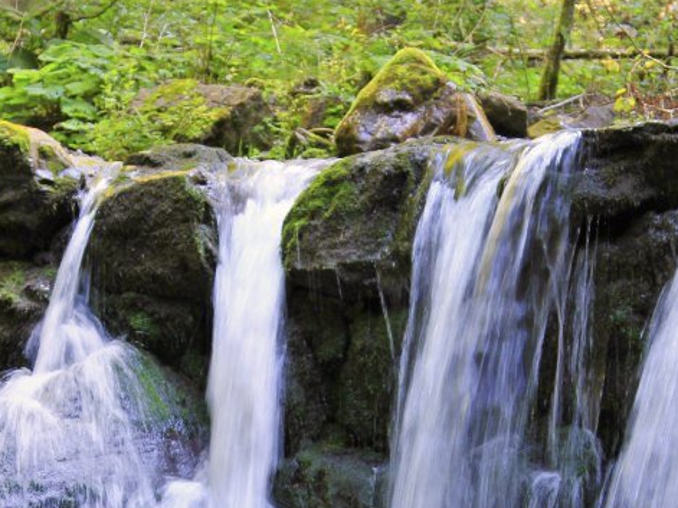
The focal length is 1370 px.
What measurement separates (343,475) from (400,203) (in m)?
1.08

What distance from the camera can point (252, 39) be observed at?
889 cm

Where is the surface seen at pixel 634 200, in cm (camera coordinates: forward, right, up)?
(493, 103, 19)

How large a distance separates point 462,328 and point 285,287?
2.68ft

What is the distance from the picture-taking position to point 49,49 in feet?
28.3

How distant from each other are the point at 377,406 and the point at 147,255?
1.19m

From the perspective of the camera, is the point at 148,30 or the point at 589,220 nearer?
the point at 589,220

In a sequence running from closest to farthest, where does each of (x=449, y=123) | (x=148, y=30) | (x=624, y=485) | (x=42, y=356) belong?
(x=624, y=485) < (x=42, y=356) < (x=449, y=123) < (x=148, y=30)

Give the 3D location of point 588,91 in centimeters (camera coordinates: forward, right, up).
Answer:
(950, 169, 111)

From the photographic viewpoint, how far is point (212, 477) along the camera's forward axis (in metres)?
5.30

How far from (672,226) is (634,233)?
0.14 metres

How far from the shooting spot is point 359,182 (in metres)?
5.45

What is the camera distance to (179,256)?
5.63 m

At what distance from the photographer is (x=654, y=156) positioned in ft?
16.2

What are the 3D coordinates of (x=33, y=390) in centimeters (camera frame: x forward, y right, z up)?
(533, -120, -54)

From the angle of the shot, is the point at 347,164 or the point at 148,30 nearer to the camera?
the point at 347,164

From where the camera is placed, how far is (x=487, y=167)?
206 inches

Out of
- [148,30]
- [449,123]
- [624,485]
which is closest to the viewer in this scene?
[624,485]

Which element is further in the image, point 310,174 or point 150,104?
point 150,104

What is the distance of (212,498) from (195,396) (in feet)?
1.68

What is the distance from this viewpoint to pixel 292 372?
5430mm

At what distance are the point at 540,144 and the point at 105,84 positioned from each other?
3.90 meters

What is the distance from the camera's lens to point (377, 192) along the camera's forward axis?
5.42 m
